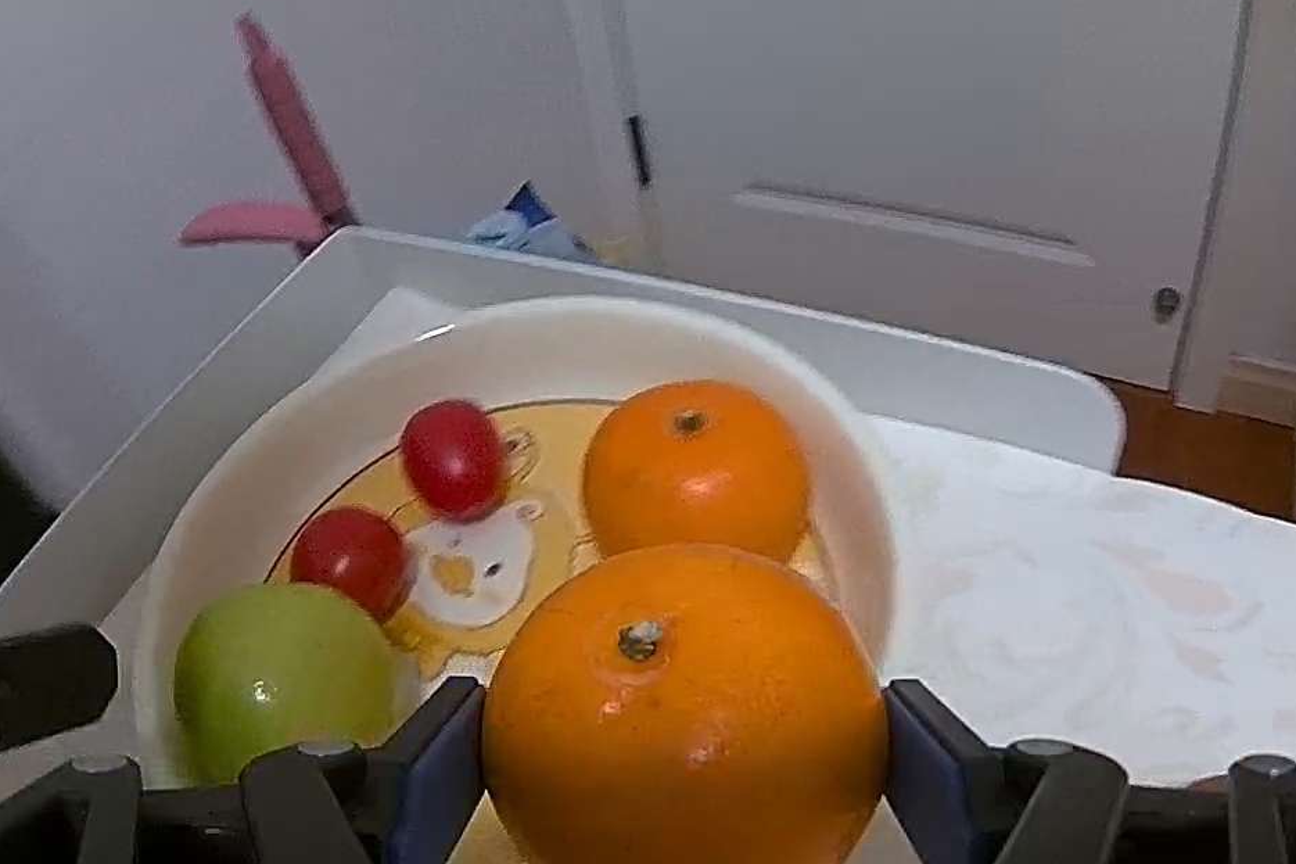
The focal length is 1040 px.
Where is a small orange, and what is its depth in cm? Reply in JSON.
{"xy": [681, 717], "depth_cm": 11.5}
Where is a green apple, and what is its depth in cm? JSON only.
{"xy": [282, 662], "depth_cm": 21.0}
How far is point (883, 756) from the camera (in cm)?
12.4
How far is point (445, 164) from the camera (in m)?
1.118
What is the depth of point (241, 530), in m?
0.281
